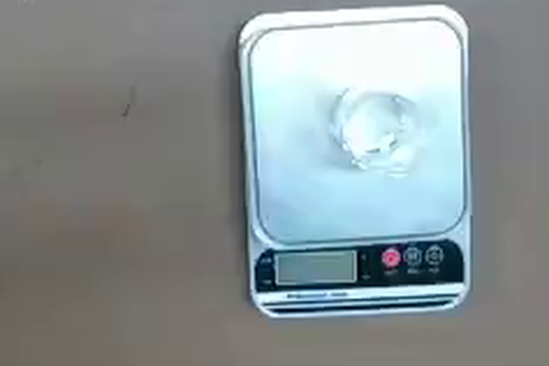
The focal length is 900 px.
**In this image, is the scale narrower than 60 millimeters?
1) No
2) Yes**
1

**How far does the scale extend at its longest?
1) 120 millimeters
2) 203 millimeters
3) 343 millimeters
4) 71 millimeters**
2

**From where this photo was taken, how far away is the scale?
1) 567 millimeters
2) 306 millimeters**
1

